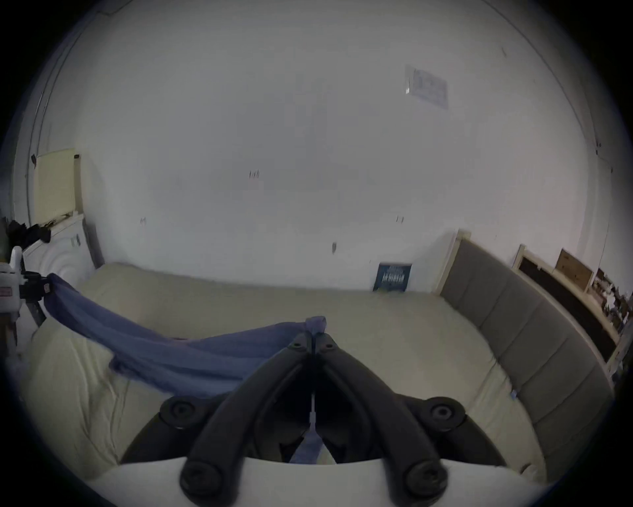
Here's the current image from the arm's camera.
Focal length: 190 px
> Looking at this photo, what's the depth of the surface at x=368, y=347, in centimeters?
Around 51.5 centimeters.
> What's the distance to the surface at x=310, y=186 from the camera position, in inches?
It's 26.3 inches away.
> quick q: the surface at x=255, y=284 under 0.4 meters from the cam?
no
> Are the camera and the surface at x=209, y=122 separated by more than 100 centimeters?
no
